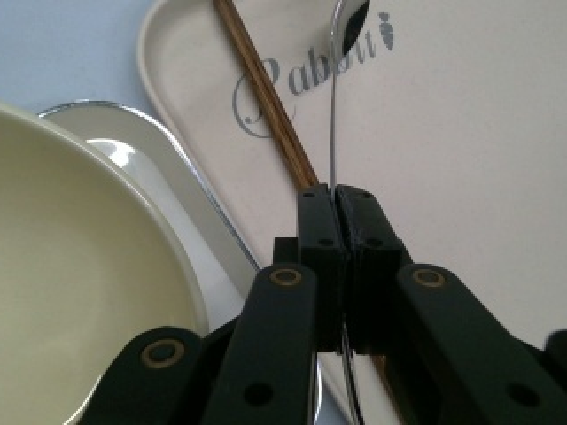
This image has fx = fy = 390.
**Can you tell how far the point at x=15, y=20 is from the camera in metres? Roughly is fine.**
Approx. 0.14 metres

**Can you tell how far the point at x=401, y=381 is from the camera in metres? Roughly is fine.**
Approx. 0.07 metres

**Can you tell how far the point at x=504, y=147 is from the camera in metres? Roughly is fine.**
Approx. 0.22 metres

